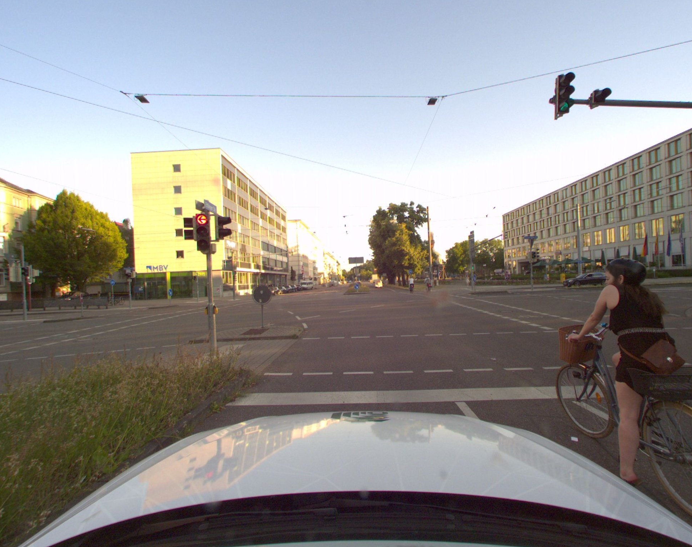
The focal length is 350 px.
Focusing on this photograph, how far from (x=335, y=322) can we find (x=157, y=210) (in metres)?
51.6

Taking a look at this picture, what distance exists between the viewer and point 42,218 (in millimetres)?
46139

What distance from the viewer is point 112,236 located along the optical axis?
5187 cm

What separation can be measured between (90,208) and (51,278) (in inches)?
494

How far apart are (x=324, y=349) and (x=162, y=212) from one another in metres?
55.0

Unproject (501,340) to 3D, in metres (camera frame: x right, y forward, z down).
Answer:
(3.92, 8.58, 1.67)

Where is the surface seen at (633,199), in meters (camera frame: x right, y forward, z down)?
(55.24, 65.43, -13.85)

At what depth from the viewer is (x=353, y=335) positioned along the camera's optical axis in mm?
10312

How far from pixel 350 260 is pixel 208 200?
1520 inches

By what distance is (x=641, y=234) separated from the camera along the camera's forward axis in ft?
209

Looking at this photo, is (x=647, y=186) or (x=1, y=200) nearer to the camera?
(x=1, y=200)

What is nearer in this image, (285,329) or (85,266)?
(285,329)

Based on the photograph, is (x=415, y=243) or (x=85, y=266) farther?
(x=415, y=243)

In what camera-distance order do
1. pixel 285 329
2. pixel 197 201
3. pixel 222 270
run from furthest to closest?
pixel 222 270 → pixel 285 329 → pixel 197 201

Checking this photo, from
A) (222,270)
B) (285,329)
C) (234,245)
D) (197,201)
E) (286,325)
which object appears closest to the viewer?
(197,201)

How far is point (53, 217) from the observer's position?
1837 inches

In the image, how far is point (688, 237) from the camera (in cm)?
5452

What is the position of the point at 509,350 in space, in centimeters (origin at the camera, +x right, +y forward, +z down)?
(355, 740, 165)

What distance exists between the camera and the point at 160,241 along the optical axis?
54461 mm

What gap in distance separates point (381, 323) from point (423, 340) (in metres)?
3.76

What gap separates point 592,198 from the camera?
252 ft

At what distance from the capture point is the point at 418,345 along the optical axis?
8.27m

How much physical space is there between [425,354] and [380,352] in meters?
0.96
